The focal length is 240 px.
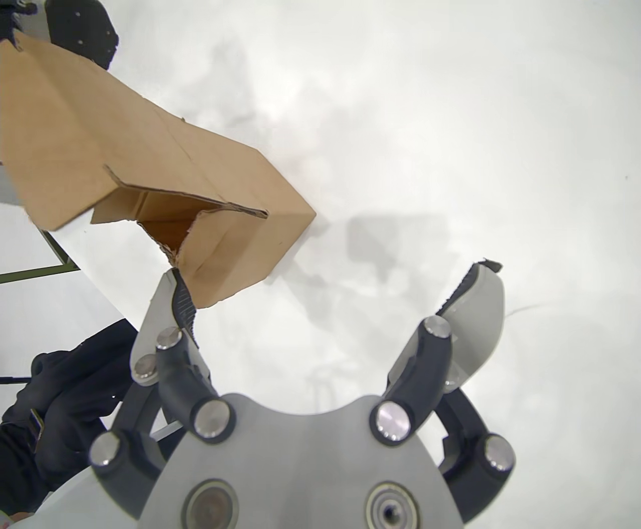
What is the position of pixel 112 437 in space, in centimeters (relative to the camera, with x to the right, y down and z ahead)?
(-5.7, 5.2, 6.2)

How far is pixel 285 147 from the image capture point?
19.8cm

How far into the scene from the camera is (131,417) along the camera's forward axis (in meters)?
0.07

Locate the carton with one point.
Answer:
[149,155]

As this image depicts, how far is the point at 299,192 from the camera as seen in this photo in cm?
20.2

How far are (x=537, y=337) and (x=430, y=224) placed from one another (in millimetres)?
111

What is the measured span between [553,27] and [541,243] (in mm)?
134

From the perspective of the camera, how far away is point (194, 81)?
218 millimetres

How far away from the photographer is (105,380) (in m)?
0.72

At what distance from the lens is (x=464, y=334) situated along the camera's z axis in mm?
76

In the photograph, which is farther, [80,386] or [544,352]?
[80,386]

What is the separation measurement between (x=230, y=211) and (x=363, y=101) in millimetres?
133

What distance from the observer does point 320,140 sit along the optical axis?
18.7 cm

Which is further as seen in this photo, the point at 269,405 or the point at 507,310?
the point at 269,405

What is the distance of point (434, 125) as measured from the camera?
0.16m

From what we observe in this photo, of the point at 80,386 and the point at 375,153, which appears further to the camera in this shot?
the point at 80,386

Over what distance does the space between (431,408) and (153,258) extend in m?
0.32

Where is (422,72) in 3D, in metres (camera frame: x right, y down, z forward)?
(0.073, -0.121, 0.155)
